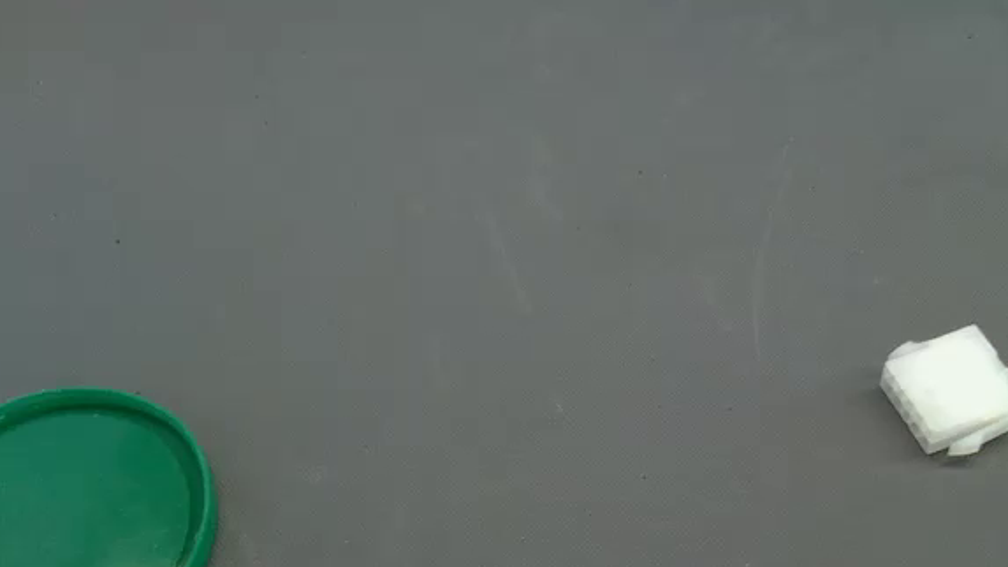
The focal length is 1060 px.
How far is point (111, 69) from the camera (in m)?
0.369
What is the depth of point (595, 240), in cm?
30.3
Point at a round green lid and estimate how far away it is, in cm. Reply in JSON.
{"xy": [69, 544], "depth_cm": 25.8}
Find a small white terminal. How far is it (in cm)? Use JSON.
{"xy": [956, 390], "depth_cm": 24.8}
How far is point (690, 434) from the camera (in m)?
0.262
